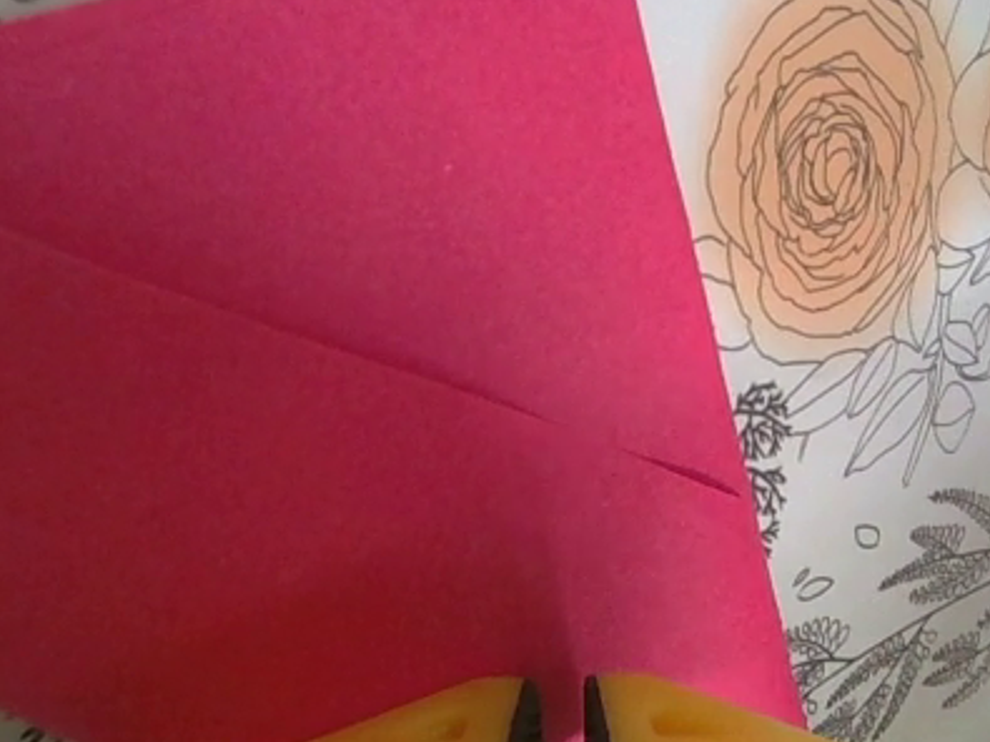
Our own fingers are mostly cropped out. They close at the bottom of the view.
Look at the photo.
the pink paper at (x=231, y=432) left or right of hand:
Left
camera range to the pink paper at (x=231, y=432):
7.1 cm
